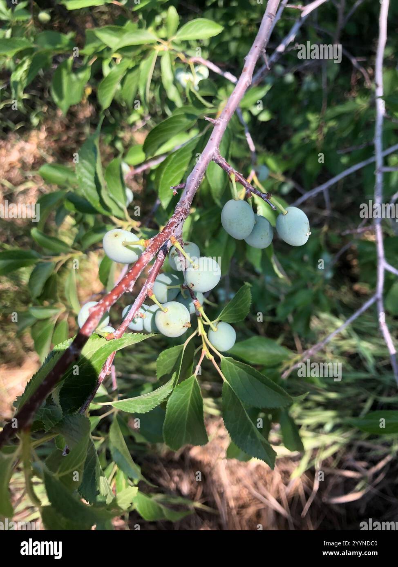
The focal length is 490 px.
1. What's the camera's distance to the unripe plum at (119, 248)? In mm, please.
283
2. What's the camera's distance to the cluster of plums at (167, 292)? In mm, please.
293
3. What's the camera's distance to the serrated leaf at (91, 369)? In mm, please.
246
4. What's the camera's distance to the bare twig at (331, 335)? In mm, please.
401
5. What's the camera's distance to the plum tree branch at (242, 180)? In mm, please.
257
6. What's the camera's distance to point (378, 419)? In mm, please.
284
